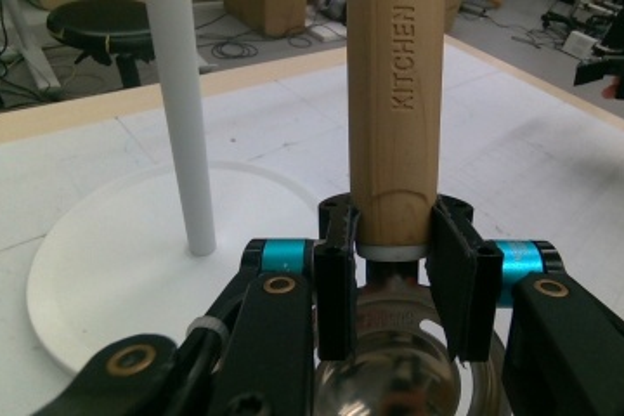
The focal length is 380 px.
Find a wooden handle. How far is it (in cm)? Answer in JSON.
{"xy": [394, 26], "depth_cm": 8.9}
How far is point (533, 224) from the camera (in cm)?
38.0
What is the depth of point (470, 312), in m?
0.077
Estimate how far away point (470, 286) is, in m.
0.076
